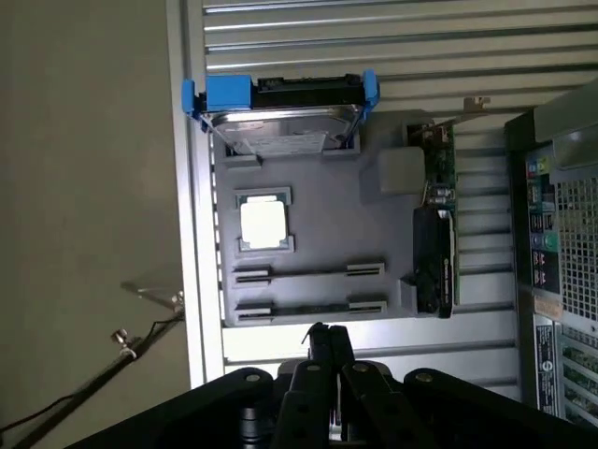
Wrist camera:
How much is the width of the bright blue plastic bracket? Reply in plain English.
2.6 centimeters or so.
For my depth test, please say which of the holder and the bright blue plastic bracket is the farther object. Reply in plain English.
Probably the holder.
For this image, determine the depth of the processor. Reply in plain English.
It's roughly 35.1 centimeters from the lens.
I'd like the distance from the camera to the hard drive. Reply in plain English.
About 24.2 centimeters from the camera.
